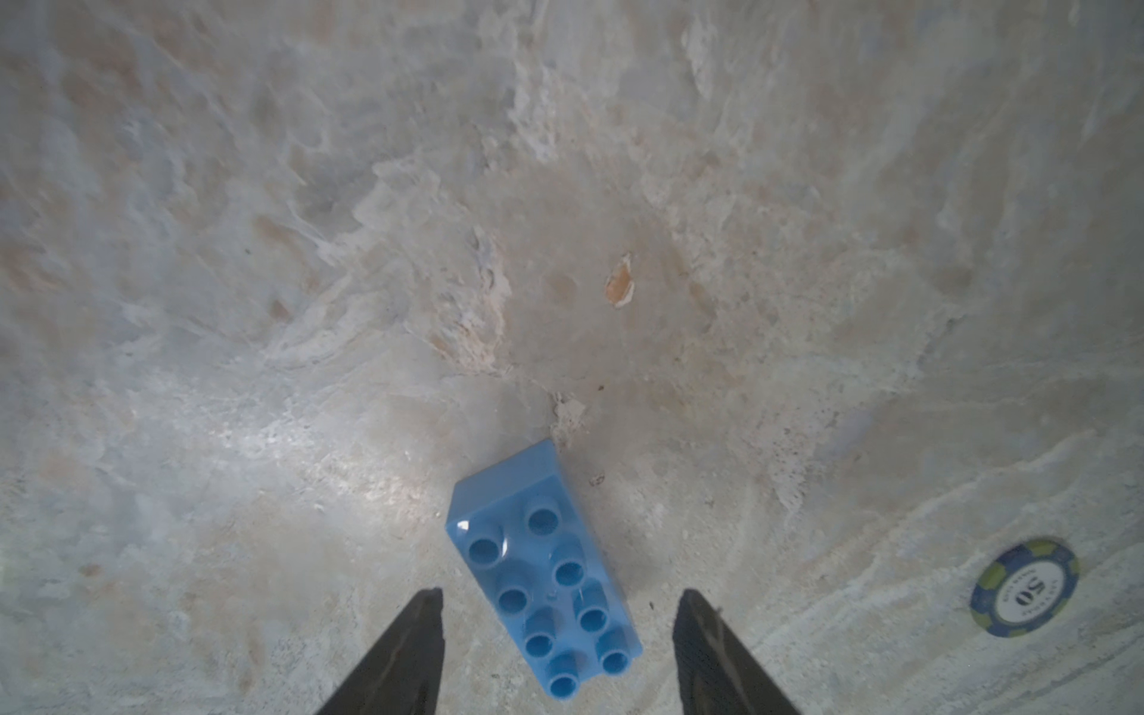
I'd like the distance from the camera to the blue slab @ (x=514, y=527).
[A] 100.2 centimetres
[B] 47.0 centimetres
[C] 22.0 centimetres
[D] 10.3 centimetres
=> [D] 10.3 centimetres
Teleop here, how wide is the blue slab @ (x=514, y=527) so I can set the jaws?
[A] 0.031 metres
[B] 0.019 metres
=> [A] 0.031 metres
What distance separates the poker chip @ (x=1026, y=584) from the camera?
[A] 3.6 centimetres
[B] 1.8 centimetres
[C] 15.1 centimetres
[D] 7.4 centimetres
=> [C] 15.1 centimetres
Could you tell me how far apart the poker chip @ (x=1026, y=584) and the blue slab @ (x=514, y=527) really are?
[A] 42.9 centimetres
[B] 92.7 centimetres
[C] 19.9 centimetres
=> [C] 19.9 centimetres
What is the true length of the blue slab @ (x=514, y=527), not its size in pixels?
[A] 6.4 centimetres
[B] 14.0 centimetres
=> [A] 6.4 centimetres
